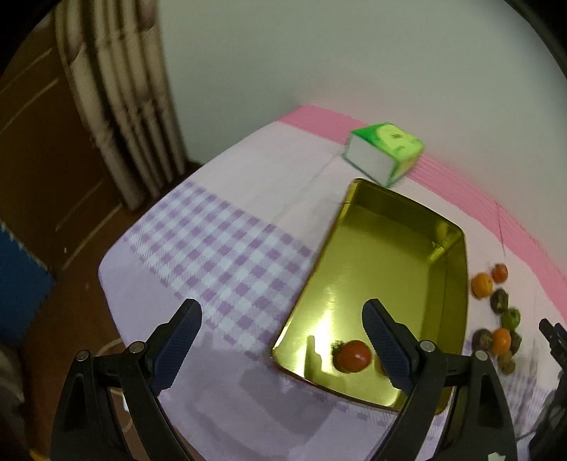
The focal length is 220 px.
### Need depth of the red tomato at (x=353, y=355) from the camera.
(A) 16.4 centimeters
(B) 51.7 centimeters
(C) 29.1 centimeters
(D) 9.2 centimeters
(A) 16.4 centimeters

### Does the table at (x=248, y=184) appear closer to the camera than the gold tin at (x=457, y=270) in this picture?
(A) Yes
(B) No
(B) No

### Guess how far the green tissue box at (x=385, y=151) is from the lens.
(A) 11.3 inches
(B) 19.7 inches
(A) 11.3 inches

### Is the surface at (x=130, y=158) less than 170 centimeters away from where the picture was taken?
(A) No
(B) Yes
(B) Yes

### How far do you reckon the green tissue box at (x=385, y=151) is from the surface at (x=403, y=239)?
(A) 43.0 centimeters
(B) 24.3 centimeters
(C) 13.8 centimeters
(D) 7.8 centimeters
(C) 13.8 centimeters

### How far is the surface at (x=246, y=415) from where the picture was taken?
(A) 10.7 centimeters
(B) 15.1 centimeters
(B) 15.1 centimeters

